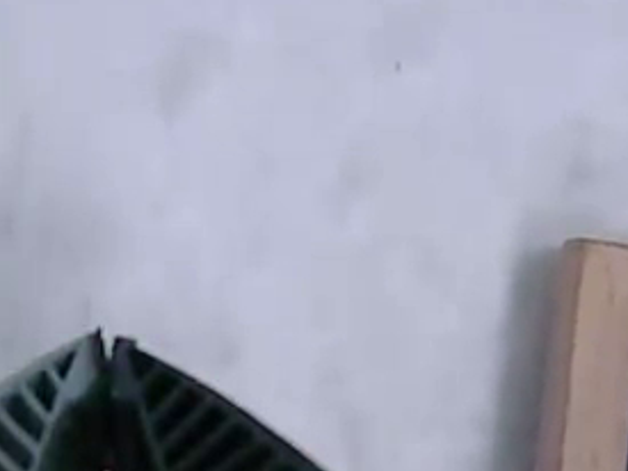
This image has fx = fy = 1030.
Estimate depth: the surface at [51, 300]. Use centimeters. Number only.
15.1
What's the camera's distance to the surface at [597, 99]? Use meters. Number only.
0.164
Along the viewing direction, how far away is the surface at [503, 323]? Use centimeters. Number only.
16.0
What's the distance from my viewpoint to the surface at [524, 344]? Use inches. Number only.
6.3
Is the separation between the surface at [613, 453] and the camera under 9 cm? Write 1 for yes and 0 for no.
0
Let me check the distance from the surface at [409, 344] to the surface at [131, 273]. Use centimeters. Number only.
4.3
